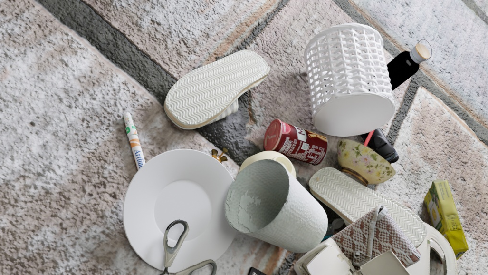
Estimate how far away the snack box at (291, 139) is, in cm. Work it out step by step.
Edges: (265, 132), (326, 151)
Actual size ≈ 13.8 cm
Apparent size = √((326 − 265)² + (151 − 132)²) = 64 px
Focal length ≈ 440 px
Depth = focal length × actual size ÷ apparent size = 440 × 13.8 ÷ 64 = 94.9 cm
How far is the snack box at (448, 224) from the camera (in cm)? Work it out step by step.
Edges: (433, 182), (457, 259)
Actual size ≈ 19.4 cm
Apparent size = √((457 − 433)² + (259 − 182)²) = 81 px
Depth = focal length × actual size ÷ apparent size = 440 × 19.4 ÷ 81 = 105.4 cm
